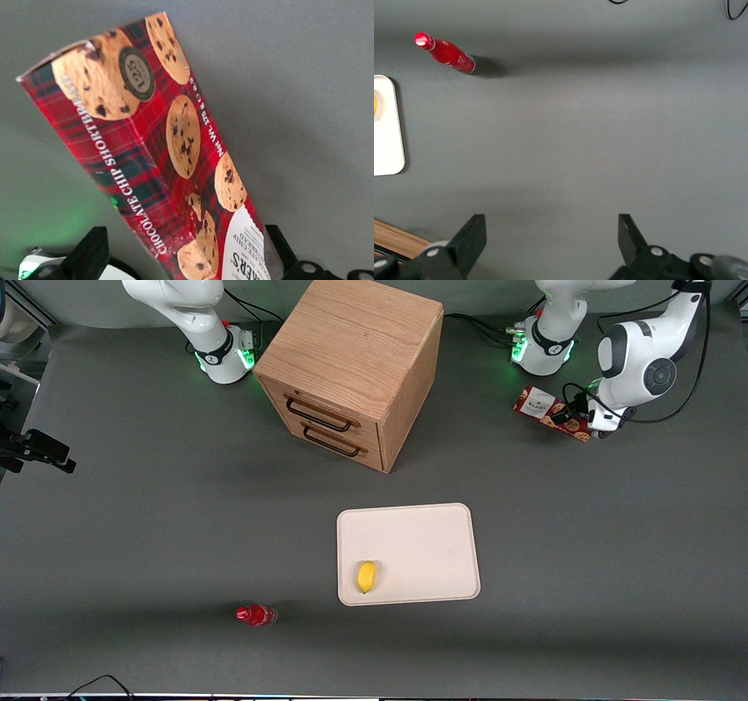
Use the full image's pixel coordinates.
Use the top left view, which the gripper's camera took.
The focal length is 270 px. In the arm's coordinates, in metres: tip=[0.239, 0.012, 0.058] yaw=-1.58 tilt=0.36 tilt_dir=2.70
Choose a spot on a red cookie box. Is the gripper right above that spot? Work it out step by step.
Red cookie box: at (138, 144)
Where the gripper would land: (183, 226)
Error right in the picture ≈ -0.011 m
Error up in the picture ≈ 0.070 m
Picture right, in the arm's axes = (cos(yaw), sin(yaw)) = (cos(-1.58), sin(-1.58)) = (-0.009, -1.000)
Picture up, in the arm's axes = (-sin(yaw), cos(yaw)) = (1.000, -0.009)
Move = error right · picture right + error up · picture up = -0.011 · (-0.009, -1.000) + 0.070 · (1.000, -0.009) = (0.070, 0.010) m
New position = tip + move = (0.239, 0.012) + (0.070, 0.010) = (0.309, 0.022) m
Distance to move = √(0.070² + 0.010²) = 0.071 m
Lined up (within 0.02 m)? 0.071 ≥ 0.02, so no
